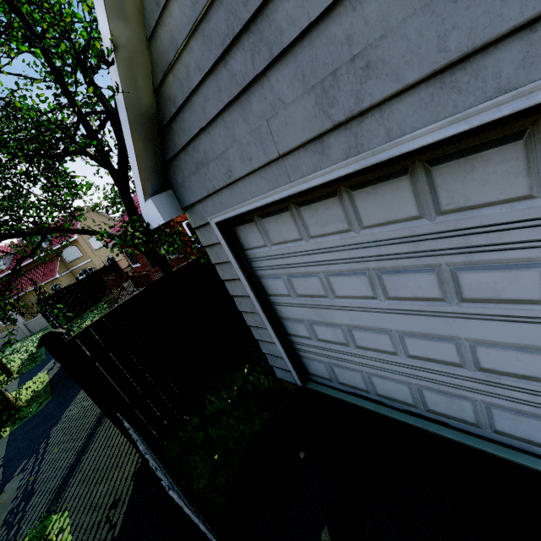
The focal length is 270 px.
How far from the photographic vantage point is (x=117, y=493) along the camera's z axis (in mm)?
4238

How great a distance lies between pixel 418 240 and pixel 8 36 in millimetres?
9689

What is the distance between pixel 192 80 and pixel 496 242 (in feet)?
7.75

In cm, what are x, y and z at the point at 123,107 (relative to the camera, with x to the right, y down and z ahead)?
(-129, -143, 238)

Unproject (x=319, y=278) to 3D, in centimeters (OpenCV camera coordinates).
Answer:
(47, 8, 255)

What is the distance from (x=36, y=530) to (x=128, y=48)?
6609 mm

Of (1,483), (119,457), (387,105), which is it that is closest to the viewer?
(387,105)

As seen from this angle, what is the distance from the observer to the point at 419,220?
5.55 ft

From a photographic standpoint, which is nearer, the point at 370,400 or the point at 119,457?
the point at 370,400

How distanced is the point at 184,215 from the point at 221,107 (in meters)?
11.3

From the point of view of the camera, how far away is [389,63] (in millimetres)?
1275

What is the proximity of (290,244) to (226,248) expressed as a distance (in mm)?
847

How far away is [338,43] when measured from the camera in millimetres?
1375

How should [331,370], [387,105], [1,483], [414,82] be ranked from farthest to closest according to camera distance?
[1,483] > [331,370] > [387,105] > [414,82]

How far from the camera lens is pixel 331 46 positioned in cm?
140

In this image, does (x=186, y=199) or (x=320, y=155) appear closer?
(x=320, y=155)

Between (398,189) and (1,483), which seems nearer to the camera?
(398,189)

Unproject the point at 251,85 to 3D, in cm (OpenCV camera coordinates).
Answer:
(-13, -124, 182)

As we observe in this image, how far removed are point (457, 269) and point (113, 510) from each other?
18.0 ft

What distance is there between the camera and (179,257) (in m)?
12.5

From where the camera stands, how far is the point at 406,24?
1.17 metres

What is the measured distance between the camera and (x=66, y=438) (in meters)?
6.30

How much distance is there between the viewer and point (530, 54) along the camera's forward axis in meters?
1.00
